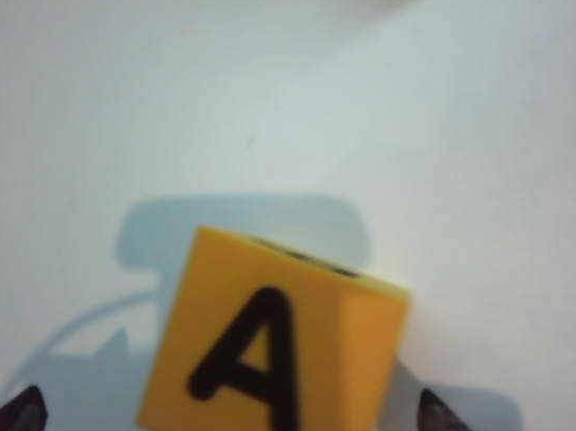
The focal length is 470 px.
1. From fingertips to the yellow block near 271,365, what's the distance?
1.2 centimeters
